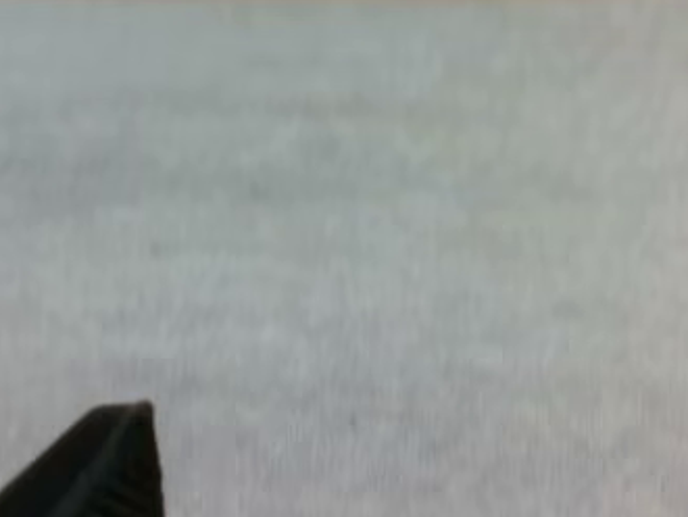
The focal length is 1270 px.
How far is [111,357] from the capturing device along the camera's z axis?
1.633 feet

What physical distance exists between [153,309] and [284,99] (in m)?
0.16

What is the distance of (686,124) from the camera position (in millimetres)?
591

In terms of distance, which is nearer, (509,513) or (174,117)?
(509,513)

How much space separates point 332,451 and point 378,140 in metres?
0.19

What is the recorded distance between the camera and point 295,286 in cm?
52.1

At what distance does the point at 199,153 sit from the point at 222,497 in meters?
0.21

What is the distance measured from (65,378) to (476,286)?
6.49 inches

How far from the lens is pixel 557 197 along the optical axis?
0.56 meters

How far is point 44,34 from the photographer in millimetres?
695

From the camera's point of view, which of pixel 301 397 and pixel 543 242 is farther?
pixel 543 242

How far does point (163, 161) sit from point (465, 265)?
0.523 ft

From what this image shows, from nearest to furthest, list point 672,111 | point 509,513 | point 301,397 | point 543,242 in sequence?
point 509,513
point 301,397
point 543,242
point 672,111

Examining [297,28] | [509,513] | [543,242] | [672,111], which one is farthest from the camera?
[297,28]

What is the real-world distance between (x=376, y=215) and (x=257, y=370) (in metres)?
0.10

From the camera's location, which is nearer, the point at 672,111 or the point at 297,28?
the point at 672,111

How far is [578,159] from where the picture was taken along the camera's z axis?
0.57 m

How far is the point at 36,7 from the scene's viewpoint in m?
0.72

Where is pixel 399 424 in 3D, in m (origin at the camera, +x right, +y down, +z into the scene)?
(0.020, 0.060, 0.460)

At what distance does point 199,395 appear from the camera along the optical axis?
1.570ft

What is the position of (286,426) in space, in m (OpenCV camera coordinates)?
(-0.021, 0.061, 0.463)

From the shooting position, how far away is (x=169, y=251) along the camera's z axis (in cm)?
54.5

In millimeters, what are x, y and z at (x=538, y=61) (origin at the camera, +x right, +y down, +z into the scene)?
(99, -101, 642)
